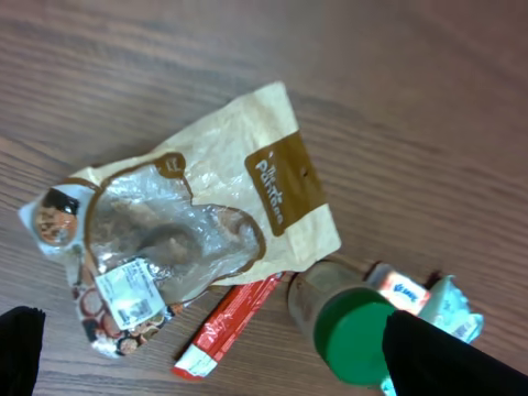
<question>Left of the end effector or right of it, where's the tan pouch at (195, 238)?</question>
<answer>left</answer>
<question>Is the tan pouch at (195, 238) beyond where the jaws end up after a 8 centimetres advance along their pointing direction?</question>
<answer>yes</answer>
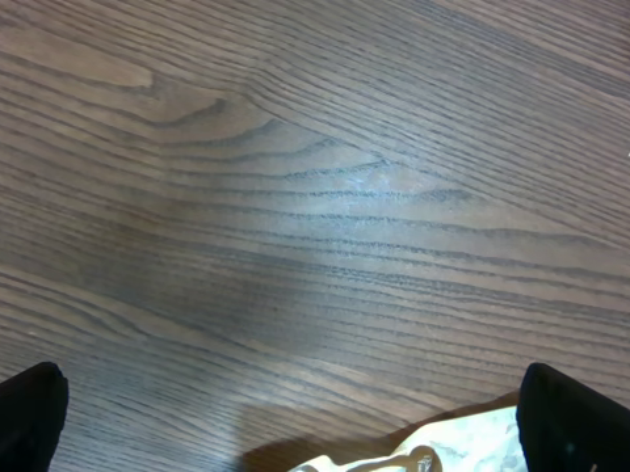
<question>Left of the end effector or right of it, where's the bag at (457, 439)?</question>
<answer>right</answer>
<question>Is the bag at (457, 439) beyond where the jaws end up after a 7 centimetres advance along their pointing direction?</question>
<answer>yes</answer>
